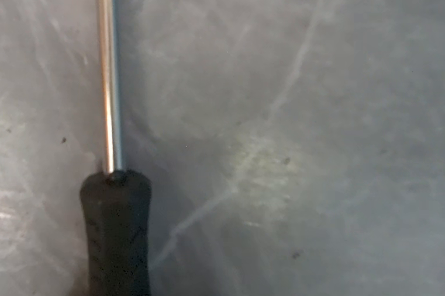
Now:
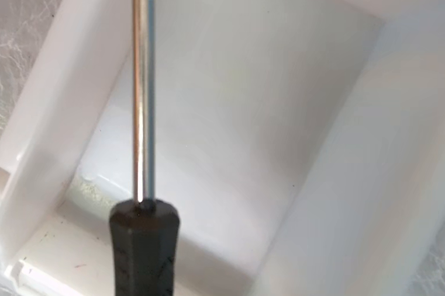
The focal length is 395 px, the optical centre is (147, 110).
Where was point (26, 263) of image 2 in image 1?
out of view
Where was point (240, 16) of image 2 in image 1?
out of view
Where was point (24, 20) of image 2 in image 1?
out of view
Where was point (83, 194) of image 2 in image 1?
out of view
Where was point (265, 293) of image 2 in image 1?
out of view
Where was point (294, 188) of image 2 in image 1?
out of view
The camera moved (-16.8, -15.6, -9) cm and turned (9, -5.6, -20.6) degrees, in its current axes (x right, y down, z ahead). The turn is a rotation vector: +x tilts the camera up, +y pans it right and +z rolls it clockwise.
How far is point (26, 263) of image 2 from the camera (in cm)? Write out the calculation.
Same point in image 1: out of view, so can't triangulate
Depth by eye ≈ 15.4 cm
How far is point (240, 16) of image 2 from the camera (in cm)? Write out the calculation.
Same point in image 1: out of view, so can't triangulate
Depth by eye ≈ 18.4 cm
